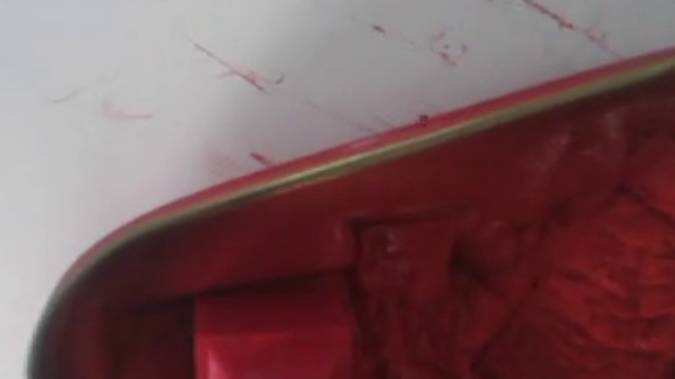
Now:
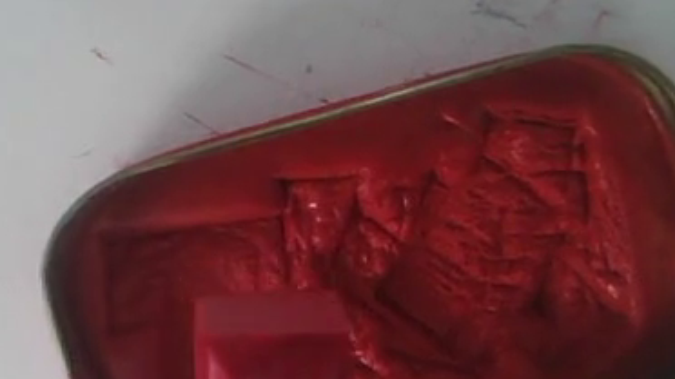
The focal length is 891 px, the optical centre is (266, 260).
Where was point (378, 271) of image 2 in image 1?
[477, 338]
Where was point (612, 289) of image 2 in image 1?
out of view
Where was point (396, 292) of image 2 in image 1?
[502, 367]
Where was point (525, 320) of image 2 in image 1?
out of view
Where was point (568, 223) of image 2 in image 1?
out of view
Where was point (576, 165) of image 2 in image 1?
out of view
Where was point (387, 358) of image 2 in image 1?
out of view
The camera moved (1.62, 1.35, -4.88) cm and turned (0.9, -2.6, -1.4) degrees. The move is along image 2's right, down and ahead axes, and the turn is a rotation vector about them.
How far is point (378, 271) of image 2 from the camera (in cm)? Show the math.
Same point in image 1: (477, 338)
Lens distortion: small
Without the rotation = (477, 338) rotated by (-0.9, 2.6, 1.4) degrees = (518, 359)
Shift in x = 518 - 378 = 140 px
Pixels from centre = 518 - 266 = 252 px
Depth = (focal length * move right - pixels from centre * move ahead) / shift = (891 * 1.62 - 252 * (-4.88)) / 140 = (1443.42 - (-1229.76)) / 140 = 2673.18 / 140 = 19.1 cm
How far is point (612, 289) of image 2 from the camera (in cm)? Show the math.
Same point in image 1: out of view, so can't triangulate
Depth: about 19.0 cm
